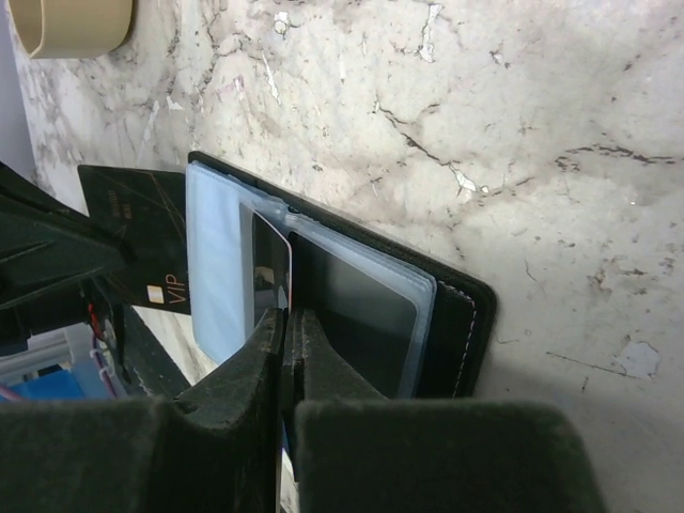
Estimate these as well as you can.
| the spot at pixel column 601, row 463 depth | 9.8 cm. |
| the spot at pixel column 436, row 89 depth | 10.8 cm. |
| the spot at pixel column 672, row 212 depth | 7.9 cm. |
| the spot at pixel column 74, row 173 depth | 42.6 cm. |
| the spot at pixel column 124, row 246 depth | 23.0 cm. |
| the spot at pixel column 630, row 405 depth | 9.1 cm. |
